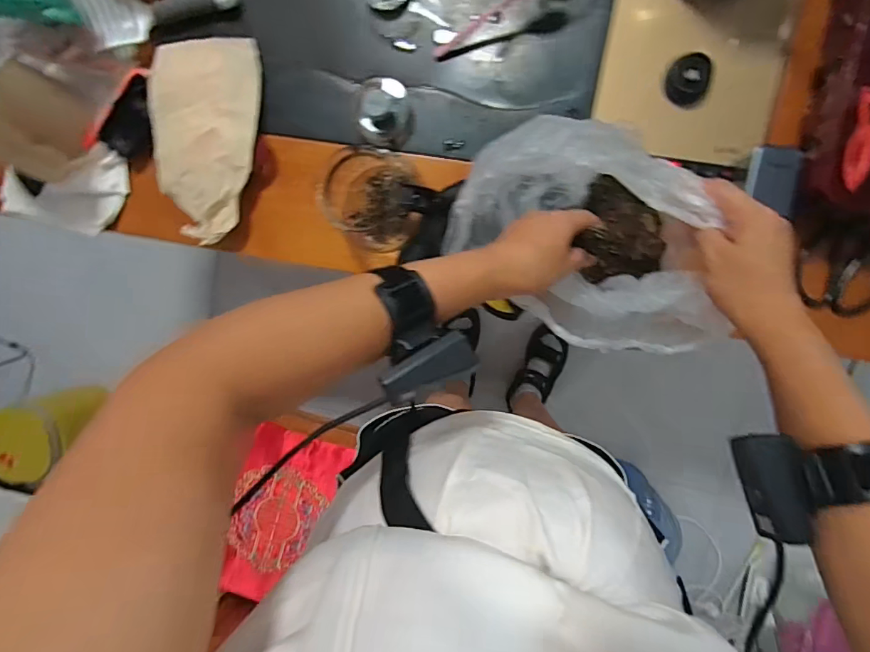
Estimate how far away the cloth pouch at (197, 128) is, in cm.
60.2
